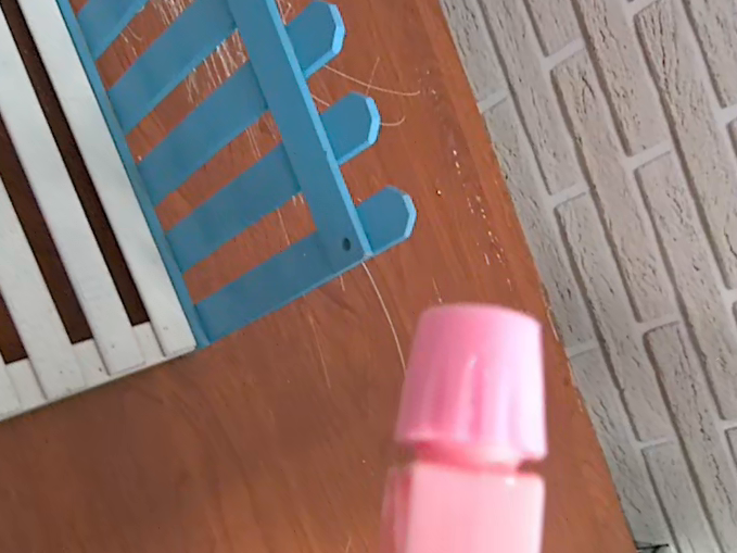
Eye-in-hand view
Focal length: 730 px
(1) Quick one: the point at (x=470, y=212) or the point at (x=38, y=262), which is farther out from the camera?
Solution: point at (x=470, y=212)
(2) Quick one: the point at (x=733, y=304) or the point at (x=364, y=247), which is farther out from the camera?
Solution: point at (x=733, y=304)
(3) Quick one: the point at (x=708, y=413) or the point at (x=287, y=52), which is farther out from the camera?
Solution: point at (x=708, y=413)
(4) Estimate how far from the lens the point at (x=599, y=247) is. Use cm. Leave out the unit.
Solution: 74.4
